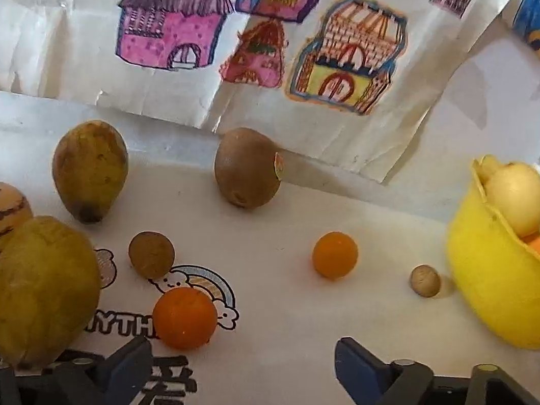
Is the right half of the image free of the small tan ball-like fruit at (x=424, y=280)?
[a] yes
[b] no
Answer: b
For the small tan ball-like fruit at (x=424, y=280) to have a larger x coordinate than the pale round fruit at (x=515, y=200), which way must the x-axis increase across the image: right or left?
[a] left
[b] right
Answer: a
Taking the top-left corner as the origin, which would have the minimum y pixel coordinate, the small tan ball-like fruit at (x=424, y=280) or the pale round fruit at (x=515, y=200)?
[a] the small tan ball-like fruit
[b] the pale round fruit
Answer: b
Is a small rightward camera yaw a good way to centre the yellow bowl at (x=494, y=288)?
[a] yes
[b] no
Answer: a
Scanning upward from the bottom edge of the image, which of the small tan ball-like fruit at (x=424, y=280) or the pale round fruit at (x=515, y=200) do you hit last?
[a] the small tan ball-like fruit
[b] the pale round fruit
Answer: b
